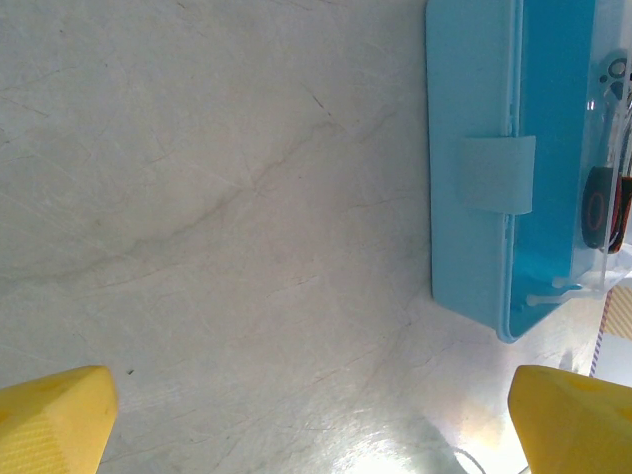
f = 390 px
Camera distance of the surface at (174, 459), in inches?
9.0 in.
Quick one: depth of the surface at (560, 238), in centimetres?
34.5 cm.
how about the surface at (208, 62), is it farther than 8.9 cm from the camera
Yep.
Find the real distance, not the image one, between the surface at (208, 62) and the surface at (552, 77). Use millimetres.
284 mm.
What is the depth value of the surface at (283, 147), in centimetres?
23.4 cm.
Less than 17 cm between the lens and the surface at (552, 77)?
Nope.
